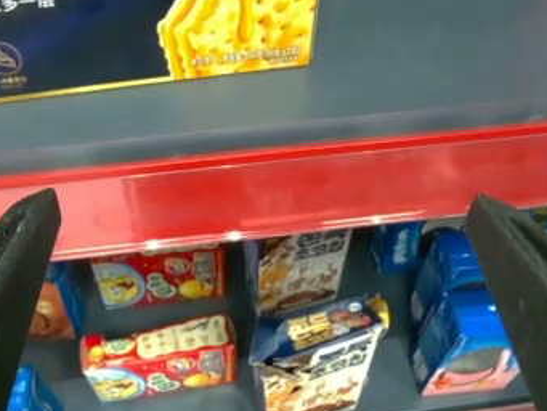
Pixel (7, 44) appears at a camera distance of 21.9 centimeters.
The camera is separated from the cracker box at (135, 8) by 22.5 centimeters.
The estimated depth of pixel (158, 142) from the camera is 22.6 centimeters.
